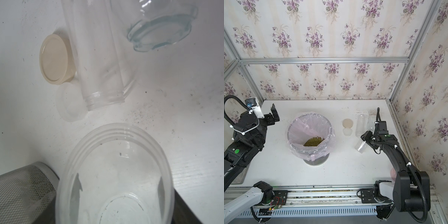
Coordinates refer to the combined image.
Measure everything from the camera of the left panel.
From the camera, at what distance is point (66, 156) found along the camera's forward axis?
0.271m

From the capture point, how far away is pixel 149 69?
0.514ft

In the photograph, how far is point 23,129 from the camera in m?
0.357

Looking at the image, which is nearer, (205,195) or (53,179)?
(205,195)

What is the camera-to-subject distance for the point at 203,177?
139 millimetres

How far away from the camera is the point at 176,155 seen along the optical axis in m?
0.151

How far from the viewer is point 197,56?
128 millimetres

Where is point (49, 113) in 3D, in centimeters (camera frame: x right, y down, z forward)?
(-13.5, 0.3, 28.4)

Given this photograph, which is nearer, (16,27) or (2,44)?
(16,27)

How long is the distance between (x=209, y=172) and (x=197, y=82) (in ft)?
0.311

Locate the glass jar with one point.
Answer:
[161,33]

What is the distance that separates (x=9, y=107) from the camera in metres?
0.384

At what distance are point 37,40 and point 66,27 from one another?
94 millimetres

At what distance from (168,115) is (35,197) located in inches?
11.09

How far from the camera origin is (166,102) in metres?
0.151

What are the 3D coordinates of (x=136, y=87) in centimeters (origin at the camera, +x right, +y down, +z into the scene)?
(3.3, -3.1, 16.9)

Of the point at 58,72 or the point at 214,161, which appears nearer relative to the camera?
the point at 214,161

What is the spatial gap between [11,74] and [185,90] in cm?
42.6
